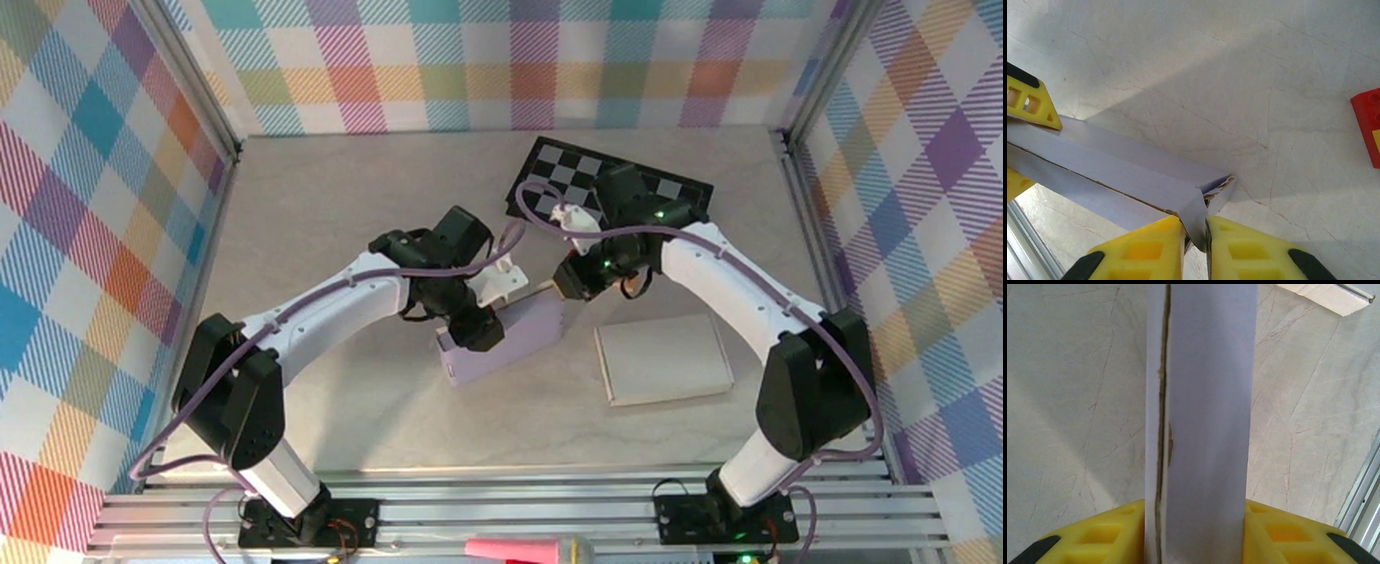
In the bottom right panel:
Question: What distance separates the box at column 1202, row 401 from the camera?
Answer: around 6.4 centimetres

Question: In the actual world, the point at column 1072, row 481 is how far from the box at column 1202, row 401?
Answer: around 16.9 centimetres

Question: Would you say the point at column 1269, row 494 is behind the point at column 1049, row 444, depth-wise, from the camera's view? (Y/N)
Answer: Y

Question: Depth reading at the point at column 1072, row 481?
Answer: around 18.9 centimetres

